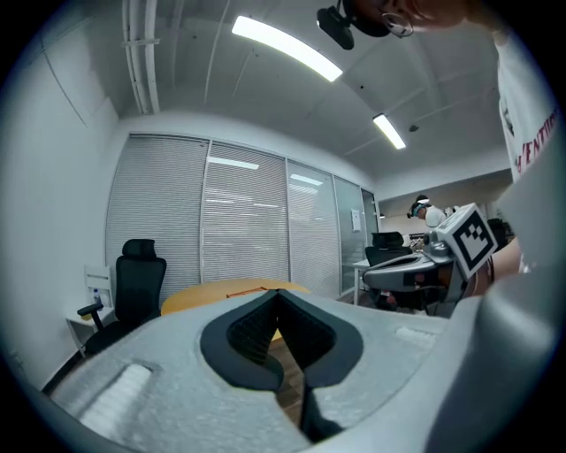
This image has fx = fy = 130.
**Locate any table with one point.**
[199, 298]

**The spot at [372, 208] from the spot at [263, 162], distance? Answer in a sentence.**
The vector from the spot at [372, 208] to the spot at [263, 162] has a length of 11.2 ft.

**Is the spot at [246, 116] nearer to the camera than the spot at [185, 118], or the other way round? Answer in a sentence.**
In the comparison between the spot at [185, 118] and the spot at [246, 116], the closer to the camera is the spot at [185, 118].

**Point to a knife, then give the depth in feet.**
I'd need a view that shows the knife, and this one doesn't.

